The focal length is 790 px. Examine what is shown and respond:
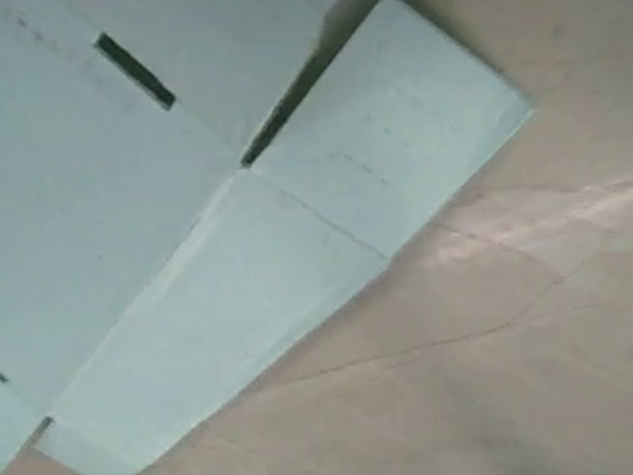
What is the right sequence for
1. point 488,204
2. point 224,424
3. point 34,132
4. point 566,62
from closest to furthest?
point 566,62
point 488,204
point 34,132
point 224,424

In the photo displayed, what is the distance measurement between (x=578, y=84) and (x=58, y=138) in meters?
0.129

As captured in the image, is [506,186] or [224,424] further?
[224,424]

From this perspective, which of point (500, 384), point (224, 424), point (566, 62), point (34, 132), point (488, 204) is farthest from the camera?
point (224, 424)

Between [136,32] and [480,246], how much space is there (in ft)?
0.289

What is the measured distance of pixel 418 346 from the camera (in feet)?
0.616

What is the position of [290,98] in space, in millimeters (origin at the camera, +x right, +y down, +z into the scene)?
(-5, -29, 165)

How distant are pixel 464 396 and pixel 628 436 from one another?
1.47 inches

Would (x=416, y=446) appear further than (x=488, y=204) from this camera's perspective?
Yes

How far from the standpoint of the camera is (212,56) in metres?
0.168

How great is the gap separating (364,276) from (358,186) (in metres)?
0.024

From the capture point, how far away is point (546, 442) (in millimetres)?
186

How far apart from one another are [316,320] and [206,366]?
1.79 inches

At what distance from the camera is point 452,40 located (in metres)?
0.142

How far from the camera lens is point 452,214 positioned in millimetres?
163

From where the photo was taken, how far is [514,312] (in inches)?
6.67

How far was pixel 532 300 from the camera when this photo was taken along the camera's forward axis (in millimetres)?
166

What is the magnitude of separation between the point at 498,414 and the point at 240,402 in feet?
0.263

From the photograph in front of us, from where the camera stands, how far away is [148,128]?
187 mm

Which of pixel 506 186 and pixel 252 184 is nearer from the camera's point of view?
pixel 506 186

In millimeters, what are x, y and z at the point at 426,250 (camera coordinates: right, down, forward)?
(24, 3, 171)

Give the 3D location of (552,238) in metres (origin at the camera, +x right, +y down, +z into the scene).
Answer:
(0.047, 0.000, 0.156)

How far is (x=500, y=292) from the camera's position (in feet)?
0.552
